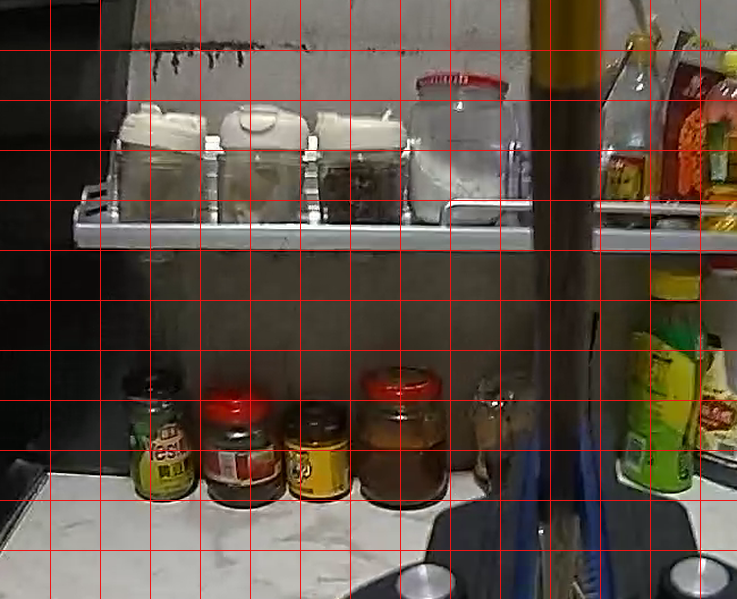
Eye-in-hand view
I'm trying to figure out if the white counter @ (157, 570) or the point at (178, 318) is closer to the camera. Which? The white counter @ (157, 570).
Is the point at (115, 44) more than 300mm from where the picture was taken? Yep.
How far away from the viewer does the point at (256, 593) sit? 545mm.
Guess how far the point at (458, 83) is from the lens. 592mm.
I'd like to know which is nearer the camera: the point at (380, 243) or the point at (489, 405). The point at (380, 243).
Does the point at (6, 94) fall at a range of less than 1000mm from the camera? Yep.
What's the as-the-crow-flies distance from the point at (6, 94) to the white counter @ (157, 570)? 466mm.
